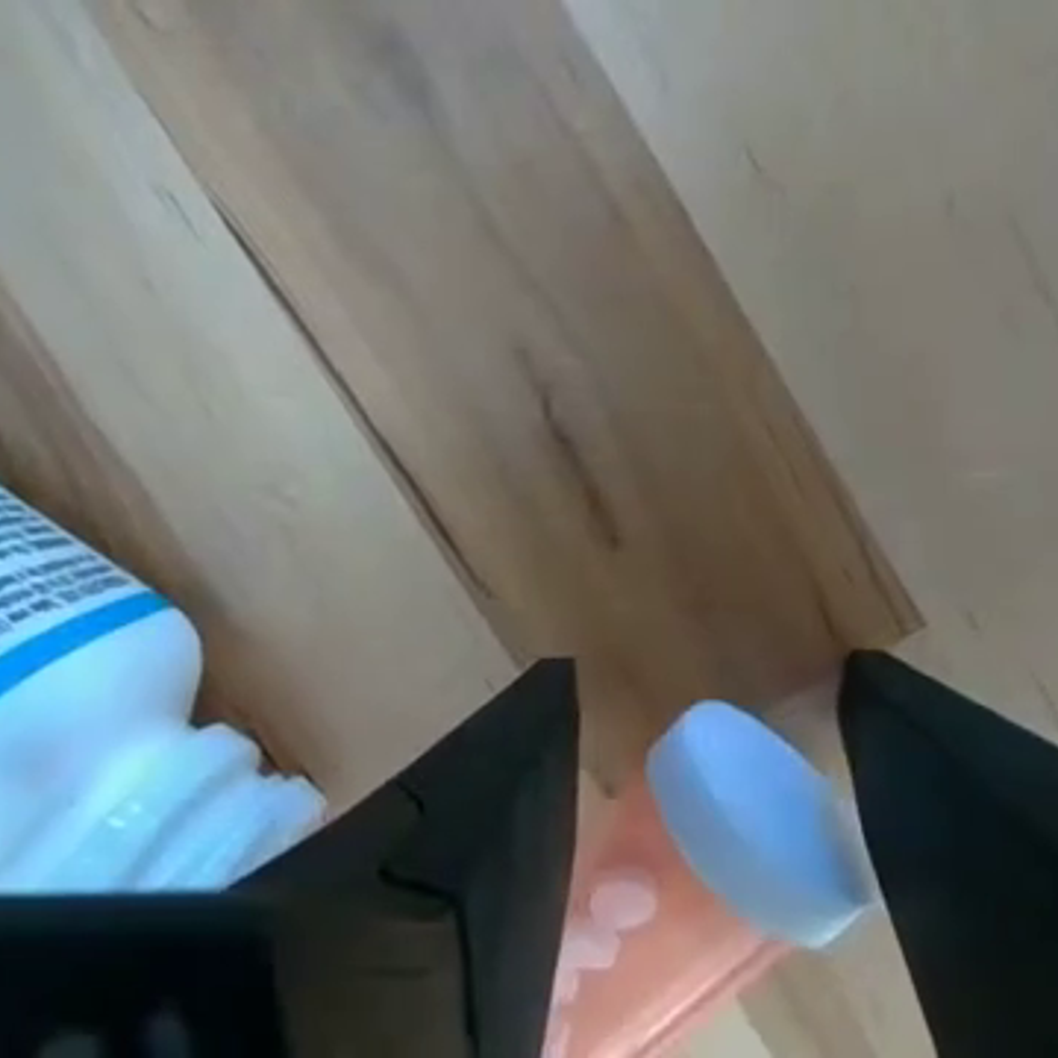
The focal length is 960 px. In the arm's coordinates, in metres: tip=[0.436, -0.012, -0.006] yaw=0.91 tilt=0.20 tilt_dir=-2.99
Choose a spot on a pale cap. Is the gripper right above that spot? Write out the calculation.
Pale cap: at (706, 853)
Spot straight below the gripper: (731, 692)
Gap right in the picture ≈ -0.003 m
Gap up in the picture ≈ -0.015 m
Picture right, in the arm's axes = (cos(yaw), sin(yaw)) = (cos(0.91), sin(0.91)) = (0.614, 0.790)
Picture up, in the arm's axes = (-sin(yaw), cos(yaw)) = (-0.790, 0.614)
Move = gap right · picture right + gap up · picture up = -0.003 · (0.614, 0.790) + (-0.015) · (-0.790, 0.614) = (0.010, -0.012) m
Goal = tip + move = (0.436, -0.012) + (0.010, -0.012) = (0.446, -0.024) m
Distance to move = √(0.010² + (-0.012)²) = 0.016 m
Lined up (within 0.02 m)? 0.016 < 0.02, so yes
